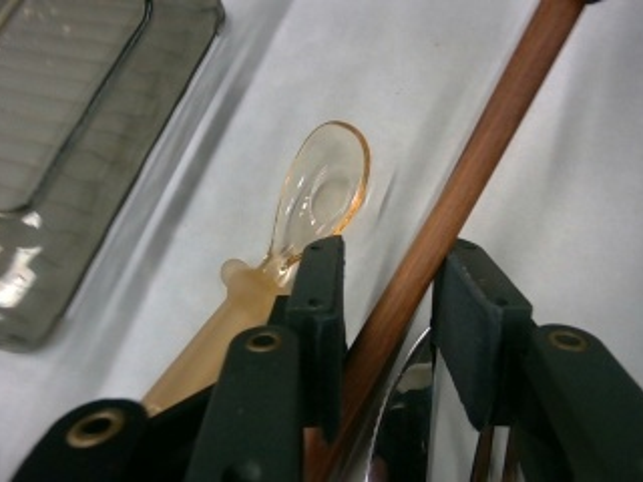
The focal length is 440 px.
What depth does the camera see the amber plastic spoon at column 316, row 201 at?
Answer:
Approximately 0.143 m
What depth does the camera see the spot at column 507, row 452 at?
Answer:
Approximately 0.092 m
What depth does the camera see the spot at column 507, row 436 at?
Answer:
Approximately 0.095 m
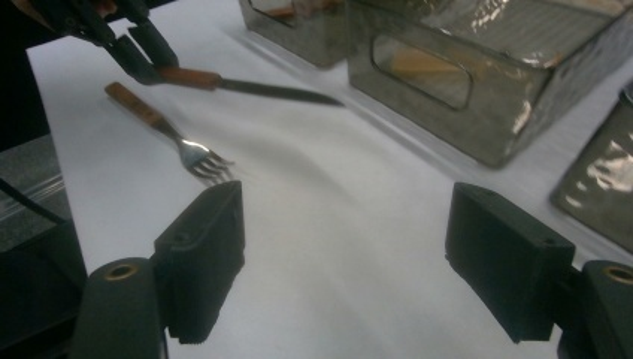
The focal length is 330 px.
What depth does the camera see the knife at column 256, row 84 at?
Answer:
Approximately 0.310 m
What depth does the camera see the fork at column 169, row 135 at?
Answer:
Approximately 0.272 m
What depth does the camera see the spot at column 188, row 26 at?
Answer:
Approximately 0.406 m
